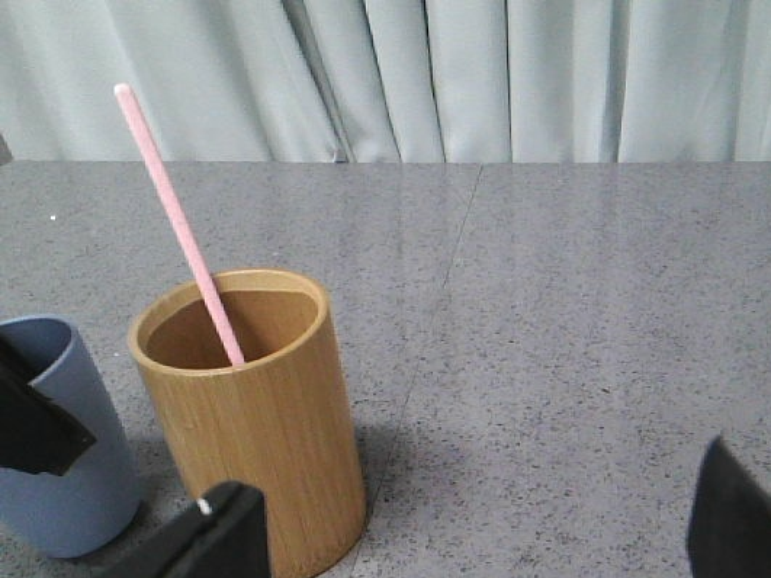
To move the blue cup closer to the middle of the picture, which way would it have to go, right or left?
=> Right
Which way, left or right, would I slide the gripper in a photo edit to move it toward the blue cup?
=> Left
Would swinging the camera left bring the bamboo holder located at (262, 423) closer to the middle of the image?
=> Yes
